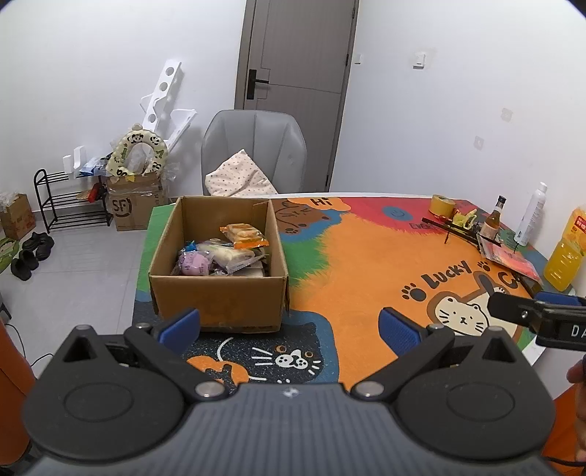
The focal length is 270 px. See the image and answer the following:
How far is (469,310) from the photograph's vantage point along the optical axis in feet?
1.376

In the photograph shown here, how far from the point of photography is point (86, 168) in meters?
1.497

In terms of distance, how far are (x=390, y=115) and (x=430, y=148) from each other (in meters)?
0.419

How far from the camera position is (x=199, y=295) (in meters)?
0.286

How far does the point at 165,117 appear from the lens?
1.646 m

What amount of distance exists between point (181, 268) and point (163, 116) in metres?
1.757

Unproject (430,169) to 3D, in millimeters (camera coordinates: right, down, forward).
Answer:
(743, -399, 1262)

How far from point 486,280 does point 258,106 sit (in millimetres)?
1899

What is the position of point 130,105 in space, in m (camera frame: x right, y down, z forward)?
(-1.147, -1.013, 1.537)

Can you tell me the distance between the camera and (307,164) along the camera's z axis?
2.268 m

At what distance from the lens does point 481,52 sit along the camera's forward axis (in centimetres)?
76.8

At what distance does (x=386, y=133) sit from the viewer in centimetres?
158.0

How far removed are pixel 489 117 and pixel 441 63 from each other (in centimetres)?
42.7

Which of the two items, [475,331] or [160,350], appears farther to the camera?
[475,331]

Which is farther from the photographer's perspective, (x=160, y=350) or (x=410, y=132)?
(x=410, y=132)

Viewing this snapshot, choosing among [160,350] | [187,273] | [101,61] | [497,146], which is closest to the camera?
[160,350]

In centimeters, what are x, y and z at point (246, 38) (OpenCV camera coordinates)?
(-31.2, -148.5, 153.3)

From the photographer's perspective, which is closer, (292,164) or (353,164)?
(292,164)

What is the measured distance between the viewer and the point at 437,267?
1.733ft

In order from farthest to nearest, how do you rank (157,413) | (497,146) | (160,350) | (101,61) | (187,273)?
1. (101,61)
2. (497,146)
3. (187,273)
4. (160,350)
5. (157,413)

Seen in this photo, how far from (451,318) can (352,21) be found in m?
2.298

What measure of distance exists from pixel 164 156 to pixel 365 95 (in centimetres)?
146.1

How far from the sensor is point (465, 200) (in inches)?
39.28
